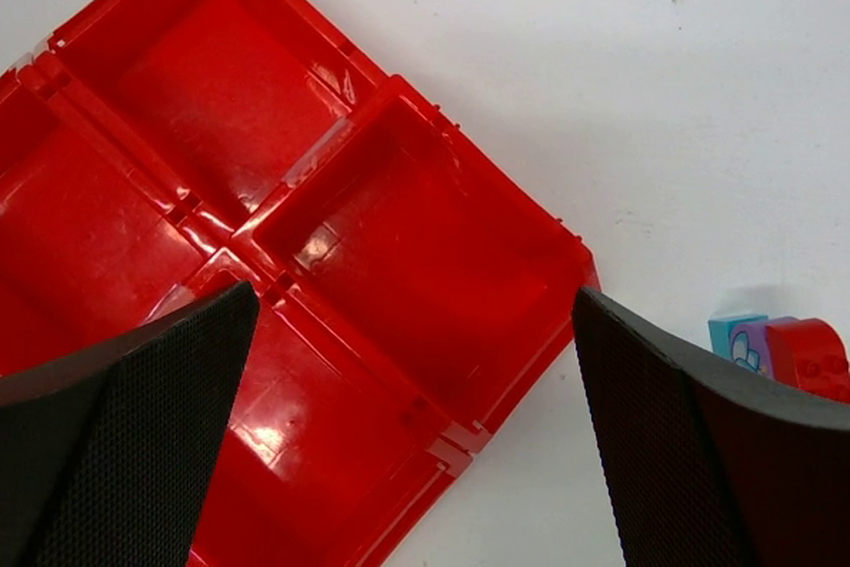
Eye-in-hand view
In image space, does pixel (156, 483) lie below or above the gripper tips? Below.
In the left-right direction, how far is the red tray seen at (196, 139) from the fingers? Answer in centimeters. Left by 14.7 centimeters.
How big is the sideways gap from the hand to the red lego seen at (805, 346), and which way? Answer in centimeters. Right by 20.7 centimeters.
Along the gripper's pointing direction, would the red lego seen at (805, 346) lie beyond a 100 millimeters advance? Nope.
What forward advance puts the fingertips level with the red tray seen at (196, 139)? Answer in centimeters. About 18.4 centimeters.
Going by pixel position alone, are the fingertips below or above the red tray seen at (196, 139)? Below.
